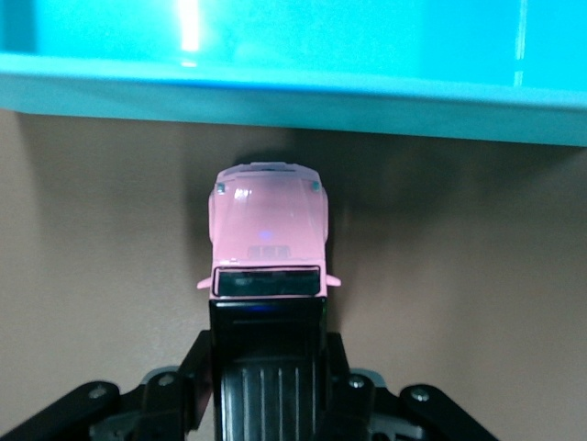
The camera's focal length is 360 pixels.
how about pixel (211, 324), is it farther than 0.2 m from the camera
Yes or no?
no
Estimate the distance between the camera and pixel (125, 329). Report lengths in meters.
approximately 0.177 m
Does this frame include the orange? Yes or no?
no
Any pink jeep toy in view? Yes or no?
yes
